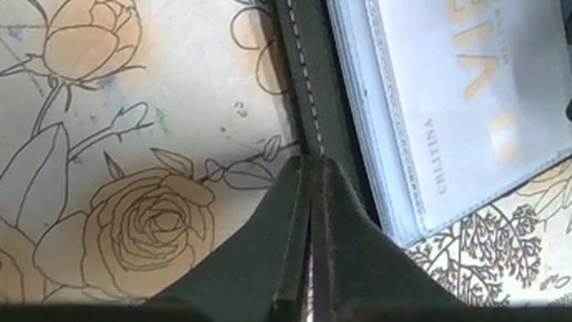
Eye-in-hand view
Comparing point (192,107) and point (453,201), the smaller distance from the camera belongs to point (192,107).
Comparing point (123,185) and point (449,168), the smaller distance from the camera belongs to point (123,185).
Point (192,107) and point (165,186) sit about 1.6 centimetres from each other.
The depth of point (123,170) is 13.8 centimetres.
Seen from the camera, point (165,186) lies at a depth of 14.3 centimetres.
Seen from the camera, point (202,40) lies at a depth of 14.0 centimetres.
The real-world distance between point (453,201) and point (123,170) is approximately 7.4 centimetres.
